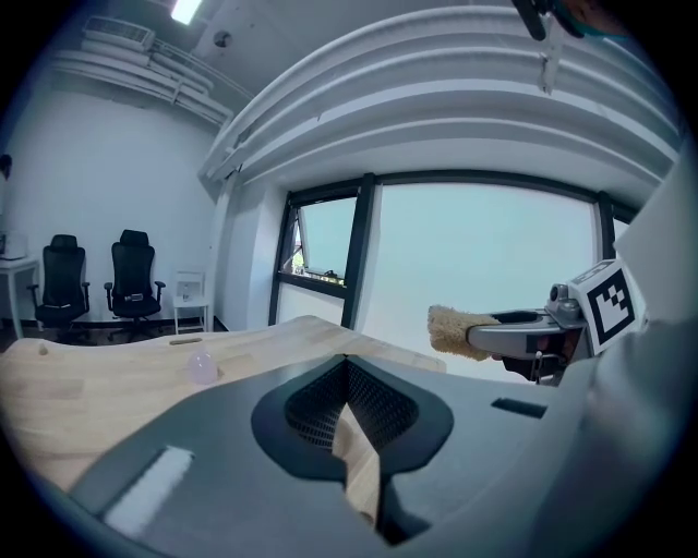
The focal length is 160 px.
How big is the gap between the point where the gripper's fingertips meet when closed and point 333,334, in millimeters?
712

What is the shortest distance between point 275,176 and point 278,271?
0.95 metres

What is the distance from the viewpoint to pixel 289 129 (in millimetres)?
910

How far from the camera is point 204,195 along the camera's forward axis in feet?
5.41

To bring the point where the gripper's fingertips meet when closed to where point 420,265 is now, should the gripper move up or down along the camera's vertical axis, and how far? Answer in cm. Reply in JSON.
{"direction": "up", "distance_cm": 11.7}

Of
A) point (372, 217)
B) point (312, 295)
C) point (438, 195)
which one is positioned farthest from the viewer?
point (312, 295)

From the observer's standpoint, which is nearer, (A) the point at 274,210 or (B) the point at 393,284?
(B) the point at 393,284

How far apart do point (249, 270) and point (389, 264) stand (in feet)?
4.20

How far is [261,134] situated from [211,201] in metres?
1.42

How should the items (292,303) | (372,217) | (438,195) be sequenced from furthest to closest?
(292,303) → (372,217) → (438,195)

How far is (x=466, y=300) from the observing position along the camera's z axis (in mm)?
838

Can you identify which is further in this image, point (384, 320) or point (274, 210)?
point (274, 210)

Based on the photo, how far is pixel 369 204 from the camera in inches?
44.11

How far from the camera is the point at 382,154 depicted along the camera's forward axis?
0.87 metres

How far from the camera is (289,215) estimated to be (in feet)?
5.35

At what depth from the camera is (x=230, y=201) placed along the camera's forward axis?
1723 millimetres

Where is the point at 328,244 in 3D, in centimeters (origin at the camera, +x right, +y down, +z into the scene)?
(-18.2, -30.3, 159.4)

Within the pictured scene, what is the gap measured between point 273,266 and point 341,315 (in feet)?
3.07

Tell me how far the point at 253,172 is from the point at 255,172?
4.0cm

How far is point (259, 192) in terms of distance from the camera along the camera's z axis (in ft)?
4.85

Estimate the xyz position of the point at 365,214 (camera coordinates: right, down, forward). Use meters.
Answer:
(0.132, -0.437, 1.127)

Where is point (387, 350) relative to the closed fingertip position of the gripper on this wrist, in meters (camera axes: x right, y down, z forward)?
(0.168, 0.276, 0.562)

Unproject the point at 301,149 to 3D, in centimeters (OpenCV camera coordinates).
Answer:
(-38.6, -106.2, 116.5)

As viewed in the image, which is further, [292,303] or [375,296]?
[292,303]

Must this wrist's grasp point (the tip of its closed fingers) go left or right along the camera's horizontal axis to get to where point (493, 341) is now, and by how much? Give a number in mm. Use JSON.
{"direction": "right", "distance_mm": 133}

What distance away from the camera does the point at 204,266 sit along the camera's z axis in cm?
178.1

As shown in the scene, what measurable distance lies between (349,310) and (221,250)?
176.1 centimetres
